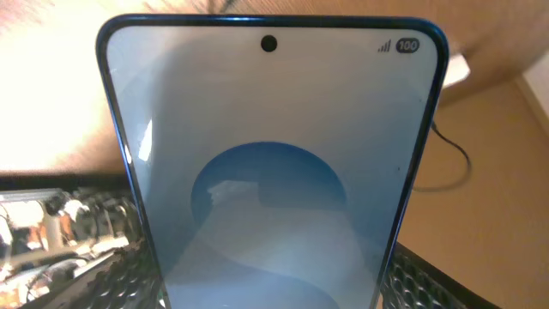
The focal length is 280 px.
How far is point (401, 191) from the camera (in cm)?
7.3
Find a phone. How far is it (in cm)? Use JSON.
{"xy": [273, 106], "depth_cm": 6.3}
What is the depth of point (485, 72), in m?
0.571
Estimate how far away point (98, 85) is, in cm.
22.7
